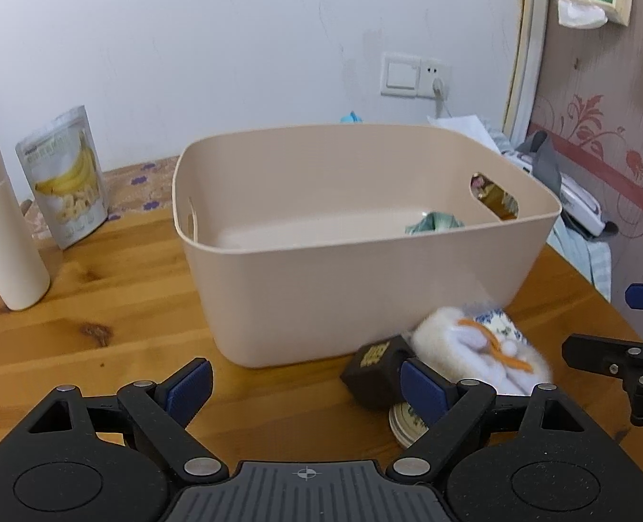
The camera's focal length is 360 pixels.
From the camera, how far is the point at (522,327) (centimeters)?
approx. 29.5 cm
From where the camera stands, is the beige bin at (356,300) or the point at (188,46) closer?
the beige bin at (356,300)
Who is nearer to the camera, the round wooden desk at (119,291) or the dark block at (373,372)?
the dark block
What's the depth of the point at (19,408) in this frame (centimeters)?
approx. 19.0 cm
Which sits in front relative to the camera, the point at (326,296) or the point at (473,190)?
the point at (326,296)
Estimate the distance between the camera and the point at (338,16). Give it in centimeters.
approx. 53.2 cm
